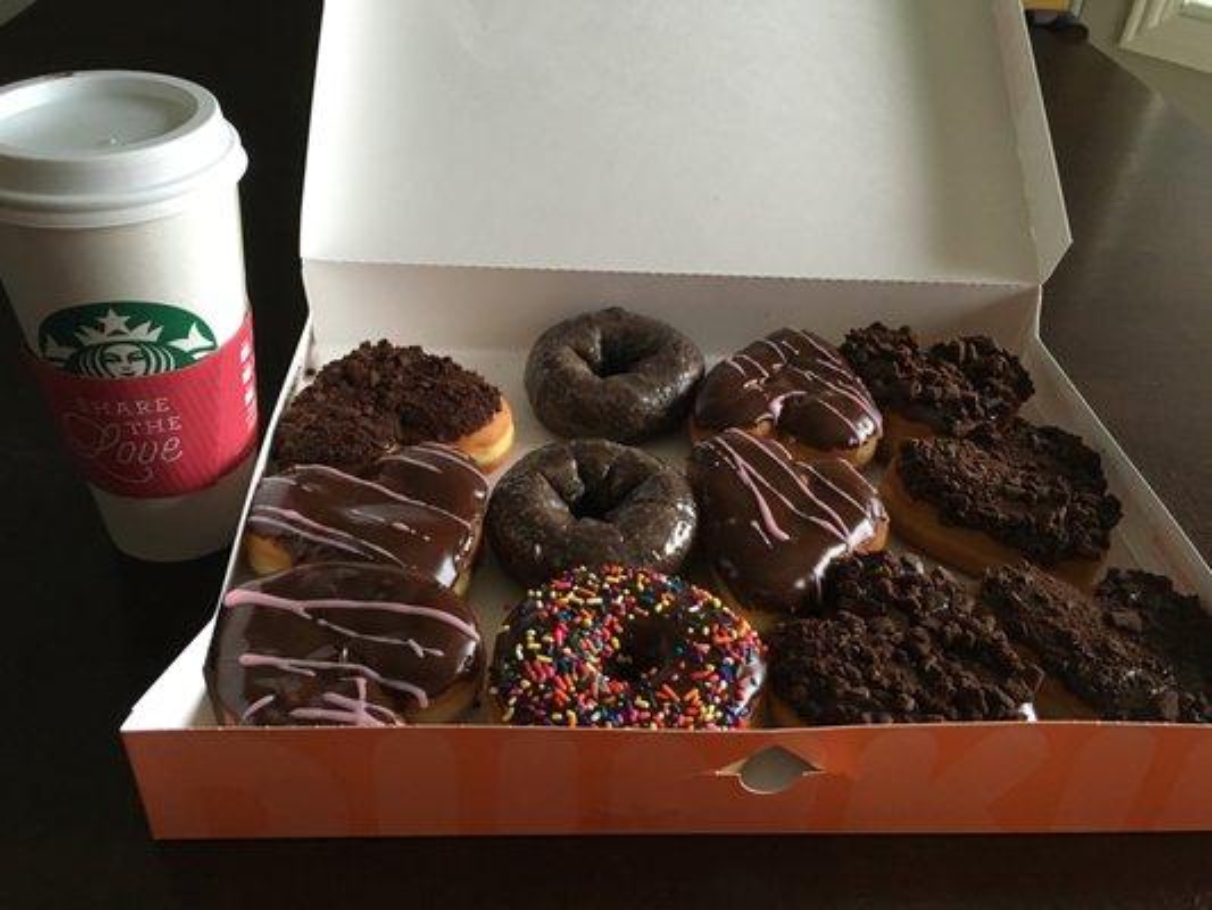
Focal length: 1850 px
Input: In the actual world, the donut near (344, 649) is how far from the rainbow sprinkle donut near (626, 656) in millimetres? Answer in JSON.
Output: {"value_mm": 99}
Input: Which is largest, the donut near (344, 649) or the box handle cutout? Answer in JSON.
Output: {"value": "donut"}
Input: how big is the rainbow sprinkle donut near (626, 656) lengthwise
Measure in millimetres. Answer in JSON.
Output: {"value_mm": 89}
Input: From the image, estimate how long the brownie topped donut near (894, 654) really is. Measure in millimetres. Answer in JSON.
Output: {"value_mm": 91}
